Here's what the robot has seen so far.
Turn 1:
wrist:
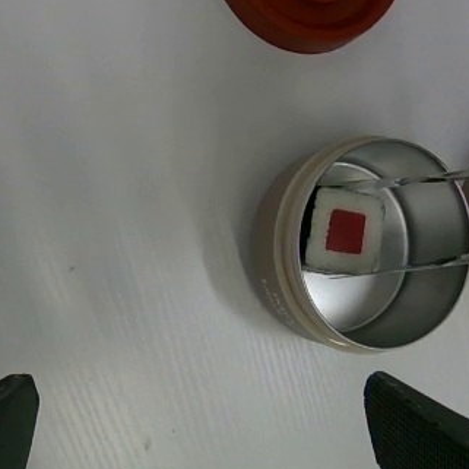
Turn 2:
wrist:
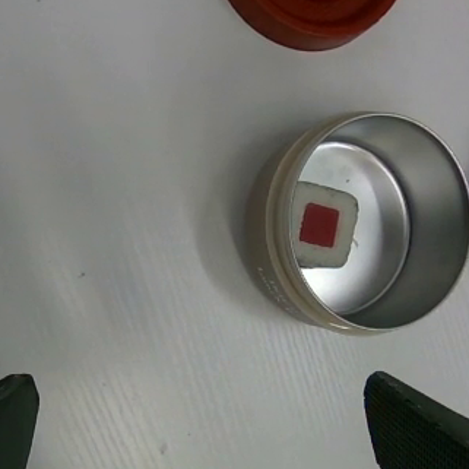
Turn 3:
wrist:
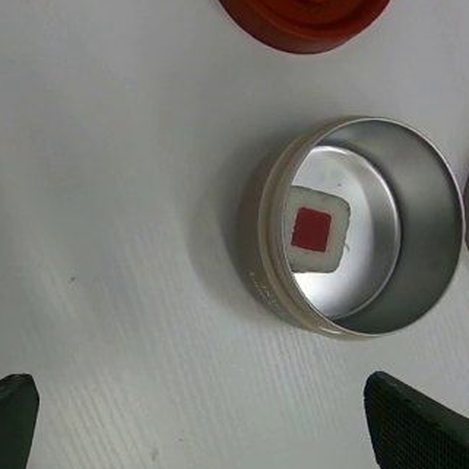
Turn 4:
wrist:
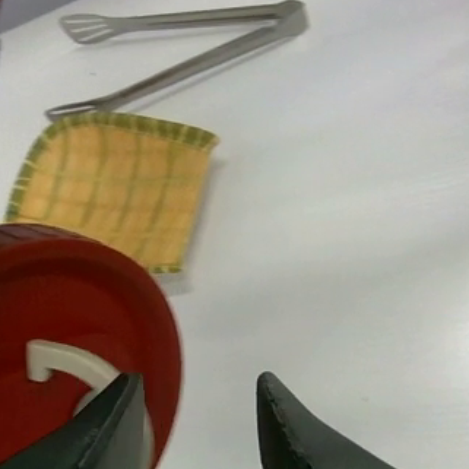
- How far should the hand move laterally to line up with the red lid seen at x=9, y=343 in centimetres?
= 5.0 left
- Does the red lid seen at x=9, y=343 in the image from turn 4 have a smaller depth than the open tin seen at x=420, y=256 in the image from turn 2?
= yes
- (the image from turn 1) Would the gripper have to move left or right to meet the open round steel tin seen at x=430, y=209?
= right
